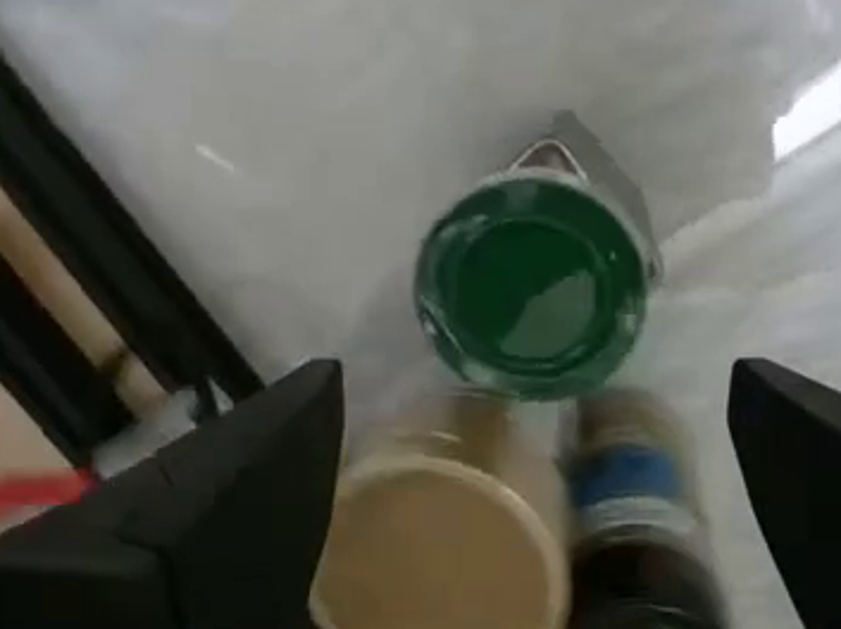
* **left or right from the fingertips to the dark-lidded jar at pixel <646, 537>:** right
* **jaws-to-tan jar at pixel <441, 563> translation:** left: 2 cm; down: 6 cm; forward: 3 cm
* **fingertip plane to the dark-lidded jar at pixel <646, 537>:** 6 cm
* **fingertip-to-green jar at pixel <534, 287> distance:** 4 cm
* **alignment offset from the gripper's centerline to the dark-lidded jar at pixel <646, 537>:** right: 3 cm; down: 7 cm
